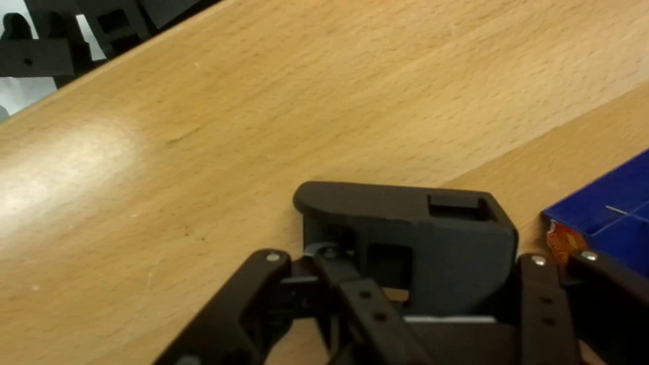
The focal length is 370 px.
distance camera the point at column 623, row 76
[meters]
approximately 0.174 meters
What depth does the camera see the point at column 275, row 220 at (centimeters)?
approximately 17.7 centimeters
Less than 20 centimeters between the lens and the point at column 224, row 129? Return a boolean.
true
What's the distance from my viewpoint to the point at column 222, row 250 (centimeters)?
approximately 17.8 centimeters
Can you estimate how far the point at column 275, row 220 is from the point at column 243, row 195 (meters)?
approximately 0.019 meters
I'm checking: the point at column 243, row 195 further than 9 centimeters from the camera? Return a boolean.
true
